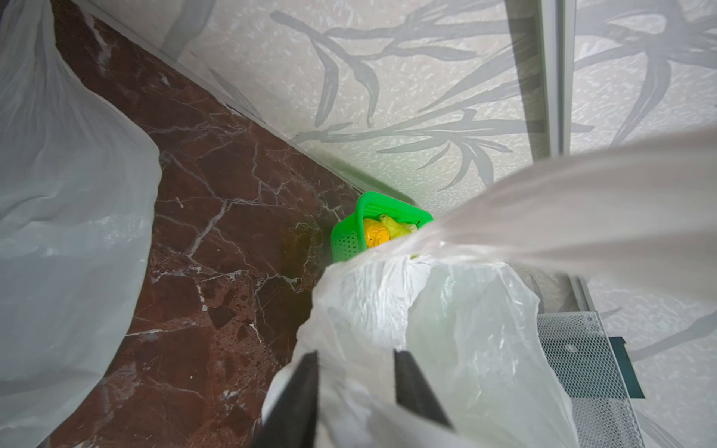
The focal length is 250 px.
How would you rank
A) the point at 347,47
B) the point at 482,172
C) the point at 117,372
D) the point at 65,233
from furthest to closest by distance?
the point at 482,172
the point at 347,47
the point at 117,372
the point at 65,233

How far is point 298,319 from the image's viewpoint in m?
0.371

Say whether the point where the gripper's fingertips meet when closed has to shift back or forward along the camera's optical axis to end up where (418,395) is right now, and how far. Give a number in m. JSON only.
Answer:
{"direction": "back", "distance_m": 0.024}

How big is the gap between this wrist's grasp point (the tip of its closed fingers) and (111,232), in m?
0.228

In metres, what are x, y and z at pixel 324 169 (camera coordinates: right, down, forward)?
(-0.065, -0.100, 0.501)

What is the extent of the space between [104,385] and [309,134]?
15.66 inches

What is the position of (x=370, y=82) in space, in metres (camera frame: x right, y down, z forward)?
(0.020, -0.197, 0.376)

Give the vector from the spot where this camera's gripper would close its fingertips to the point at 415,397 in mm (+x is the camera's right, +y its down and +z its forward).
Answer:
(16, -5, -25)

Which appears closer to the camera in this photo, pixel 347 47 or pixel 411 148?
pixel 347 47

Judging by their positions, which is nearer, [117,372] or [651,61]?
[117,372]

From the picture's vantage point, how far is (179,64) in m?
0.322

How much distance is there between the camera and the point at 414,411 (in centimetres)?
6.7

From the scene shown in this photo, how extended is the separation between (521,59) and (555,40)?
0.059 m

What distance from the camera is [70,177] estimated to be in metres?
0.189

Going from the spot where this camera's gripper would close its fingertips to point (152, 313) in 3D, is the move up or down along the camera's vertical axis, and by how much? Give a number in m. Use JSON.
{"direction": "down", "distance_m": 0.031}

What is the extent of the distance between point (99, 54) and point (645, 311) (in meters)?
1.022

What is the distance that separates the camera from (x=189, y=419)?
0.797 feet

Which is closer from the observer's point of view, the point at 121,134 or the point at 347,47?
the point at 121,134

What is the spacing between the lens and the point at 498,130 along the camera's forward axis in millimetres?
479

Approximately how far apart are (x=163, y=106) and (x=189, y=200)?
0.346 ft

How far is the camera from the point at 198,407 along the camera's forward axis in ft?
0.824

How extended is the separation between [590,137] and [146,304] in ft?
2.455

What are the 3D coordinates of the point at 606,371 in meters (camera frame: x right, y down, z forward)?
(0.524, 0.292, 0.525)

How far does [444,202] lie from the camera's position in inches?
28.79

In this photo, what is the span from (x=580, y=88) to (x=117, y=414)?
0.683m

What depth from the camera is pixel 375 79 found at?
0.373 meters

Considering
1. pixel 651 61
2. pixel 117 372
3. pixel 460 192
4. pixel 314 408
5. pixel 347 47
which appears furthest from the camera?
pixel 460 192
